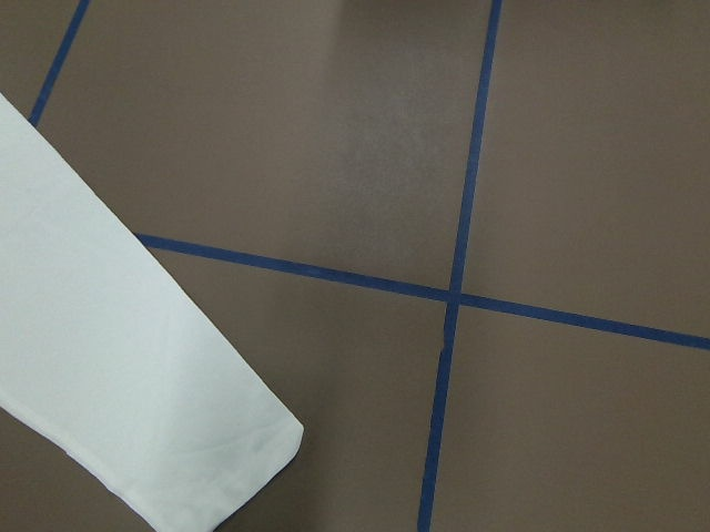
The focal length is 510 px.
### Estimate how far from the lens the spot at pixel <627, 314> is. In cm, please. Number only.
43.1

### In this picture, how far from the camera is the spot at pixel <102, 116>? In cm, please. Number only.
46.7

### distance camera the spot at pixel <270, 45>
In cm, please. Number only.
49.2

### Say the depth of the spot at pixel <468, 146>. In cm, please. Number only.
46.9

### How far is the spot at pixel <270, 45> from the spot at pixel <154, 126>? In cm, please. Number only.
13.4

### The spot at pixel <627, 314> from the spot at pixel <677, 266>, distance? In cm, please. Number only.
6.6

